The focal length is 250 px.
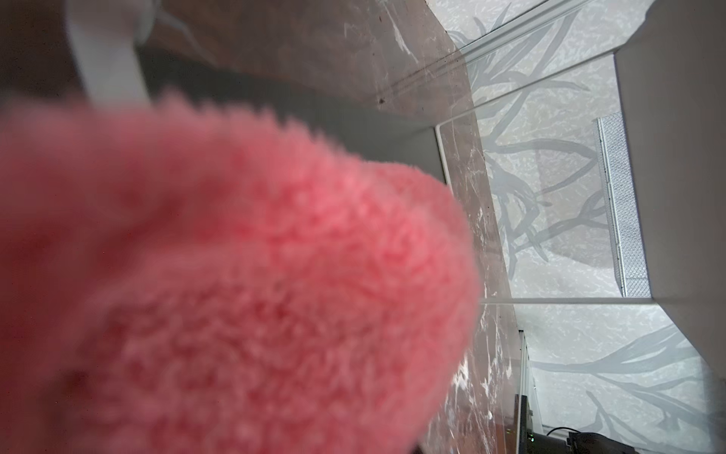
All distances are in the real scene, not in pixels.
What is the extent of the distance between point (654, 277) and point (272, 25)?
0.325m

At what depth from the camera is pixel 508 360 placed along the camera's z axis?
50.1 centimetres

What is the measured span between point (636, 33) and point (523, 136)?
534 mm

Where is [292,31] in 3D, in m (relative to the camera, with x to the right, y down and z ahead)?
(-0.039, -0.102, 0.142)

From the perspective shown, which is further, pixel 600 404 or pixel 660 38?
pixel 600 404

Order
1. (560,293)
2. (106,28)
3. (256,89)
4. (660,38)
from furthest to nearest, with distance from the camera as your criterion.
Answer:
1. (560,293)
2. (660,38)
3. (256,89)
4. (106,28)

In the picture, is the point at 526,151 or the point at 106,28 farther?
the point at 526,151

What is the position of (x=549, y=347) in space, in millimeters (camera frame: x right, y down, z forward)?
(529, 322, 714)

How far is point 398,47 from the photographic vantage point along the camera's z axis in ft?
0.888

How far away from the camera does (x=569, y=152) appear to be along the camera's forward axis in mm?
605

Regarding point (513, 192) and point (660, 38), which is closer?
point (660, 38)

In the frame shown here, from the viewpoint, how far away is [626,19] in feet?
1.677

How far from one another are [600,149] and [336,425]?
0.671 meters

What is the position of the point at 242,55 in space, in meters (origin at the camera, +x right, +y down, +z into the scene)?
(-0.052, -0.070, 0.112)

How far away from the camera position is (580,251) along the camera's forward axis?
63.1 centimetres

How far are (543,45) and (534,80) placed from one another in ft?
0.226

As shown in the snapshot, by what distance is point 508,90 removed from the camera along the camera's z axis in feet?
2.117

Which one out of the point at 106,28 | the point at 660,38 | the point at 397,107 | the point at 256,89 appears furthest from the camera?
the point at 397,107

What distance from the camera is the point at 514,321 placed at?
0.642m

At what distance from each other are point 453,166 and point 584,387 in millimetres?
743

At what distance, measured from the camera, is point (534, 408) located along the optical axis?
671mm

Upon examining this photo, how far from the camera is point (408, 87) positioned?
0.279m
